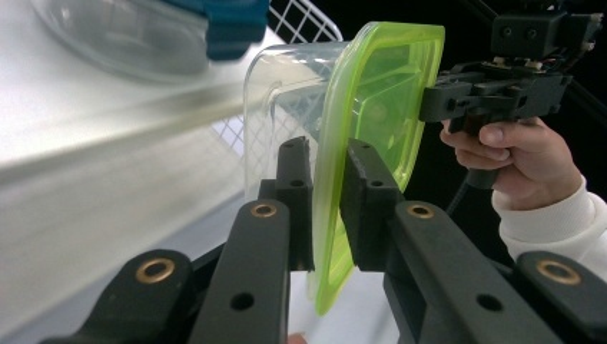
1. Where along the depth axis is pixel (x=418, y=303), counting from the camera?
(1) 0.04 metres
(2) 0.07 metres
2
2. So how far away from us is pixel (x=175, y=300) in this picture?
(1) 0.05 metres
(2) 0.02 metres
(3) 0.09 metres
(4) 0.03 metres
1
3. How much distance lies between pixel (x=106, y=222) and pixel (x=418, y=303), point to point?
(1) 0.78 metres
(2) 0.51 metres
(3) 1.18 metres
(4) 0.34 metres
4
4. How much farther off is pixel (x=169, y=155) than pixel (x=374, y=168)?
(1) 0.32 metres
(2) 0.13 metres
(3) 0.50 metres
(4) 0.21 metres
1
